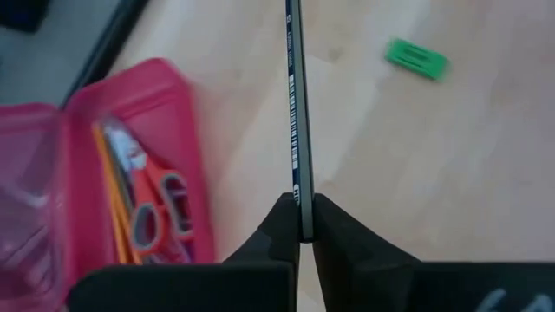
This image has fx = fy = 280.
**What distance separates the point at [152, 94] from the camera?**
It's 30.9 centimetres away.

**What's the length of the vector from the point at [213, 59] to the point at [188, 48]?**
roughly 3.7 centimetres

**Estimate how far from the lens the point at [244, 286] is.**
Looks like 3.6 centimetres.

